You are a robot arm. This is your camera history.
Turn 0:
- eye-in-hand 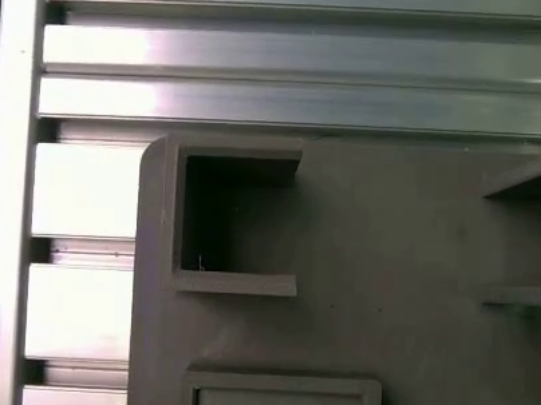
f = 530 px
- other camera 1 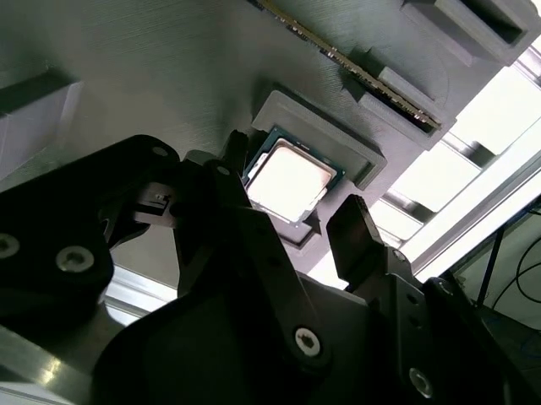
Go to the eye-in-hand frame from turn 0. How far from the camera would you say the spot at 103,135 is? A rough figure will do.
7in from the camera.
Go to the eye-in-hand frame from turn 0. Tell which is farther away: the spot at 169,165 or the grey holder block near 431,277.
The farther one is the grey holder block near 431,277.
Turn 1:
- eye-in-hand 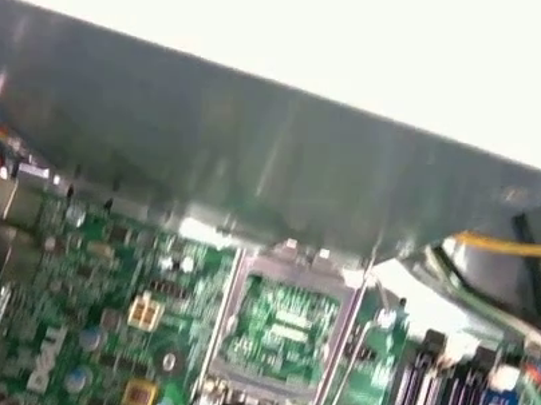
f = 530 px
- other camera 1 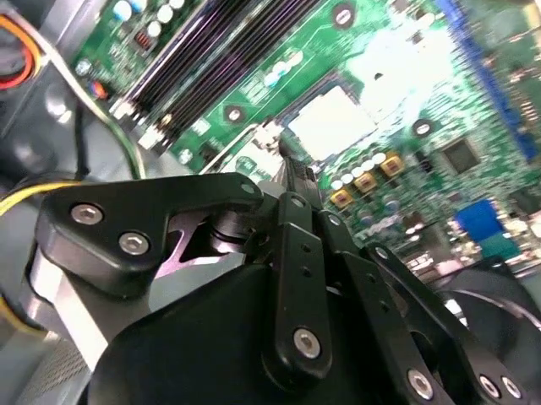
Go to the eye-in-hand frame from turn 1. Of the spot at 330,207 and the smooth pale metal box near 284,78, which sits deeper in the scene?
The spot at 330,207 is further away.
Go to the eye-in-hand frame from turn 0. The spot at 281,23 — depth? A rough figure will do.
7in from the camera.
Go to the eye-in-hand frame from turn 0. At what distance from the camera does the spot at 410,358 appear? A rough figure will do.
Looks like 6in.
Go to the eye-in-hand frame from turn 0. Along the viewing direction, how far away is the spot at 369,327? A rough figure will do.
6in or so.
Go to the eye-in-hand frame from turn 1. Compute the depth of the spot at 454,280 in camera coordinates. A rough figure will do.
It's roughly 8in from the lens.
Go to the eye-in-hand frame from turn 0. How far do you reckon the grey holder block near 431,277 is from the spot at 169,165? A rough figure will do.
Estimated: 4in.
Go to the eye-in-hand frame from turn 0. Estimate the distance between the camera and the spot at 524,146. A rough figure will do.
Looks like 7in.
